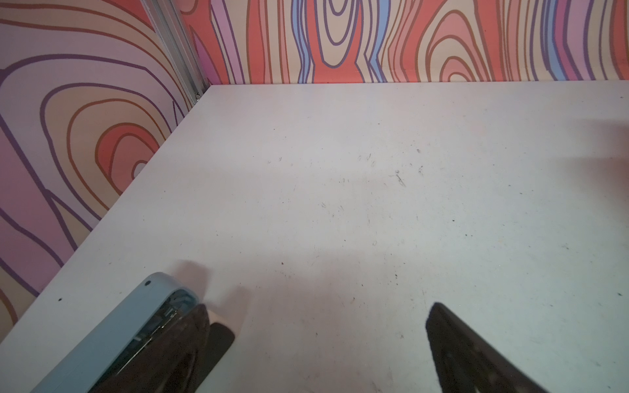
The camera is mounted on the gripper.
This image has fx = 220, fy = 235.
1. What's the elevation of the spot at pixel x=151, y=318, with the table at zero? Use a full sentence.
Measured up from the table, the spot at pixel x=151, y=318 is at 3 centimetres.
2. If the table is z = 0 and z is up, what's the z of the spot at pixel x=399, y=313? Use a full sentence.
Relative to the table, the height of the spot at pixel x=399, y=313 is 0 centimetres.
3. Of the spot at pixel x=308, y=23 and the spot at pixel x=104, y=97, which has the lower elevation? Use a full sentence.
Of the spot at pixel x=308, y=23 and the spot at pixel x=104, y=97, the spot at pixel x=104, y=97 is lower.
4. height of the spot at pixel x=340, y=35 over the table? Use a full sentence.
Measured up from the table, the spot at pixel x=340, y=35 is at 5 centimetres.
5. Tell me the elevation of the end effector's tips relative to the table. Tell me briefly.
The fingertips are 7 centimetres off the table.
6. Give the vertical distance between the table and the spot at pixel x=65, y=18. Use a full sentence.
Measured up from the table, the spot at pixel x=65, y=18 is at 12 centimetres.
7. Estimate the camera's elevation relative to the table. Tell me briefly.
The lens's height over the table is 17 centimetres.
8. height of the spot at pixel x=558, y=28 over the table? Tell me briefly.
The spot at pixel x=558, y=28 is 5 centimetres above the table.
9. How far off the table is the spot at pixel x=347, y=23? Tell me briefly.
The spot at pixel x=347, y=23 is 7 centimetres above the table.
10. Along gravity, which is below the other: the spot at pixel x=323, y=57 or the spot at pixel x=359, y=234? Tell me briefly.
The one that's lower is the spot at pixel x=359, y=234.
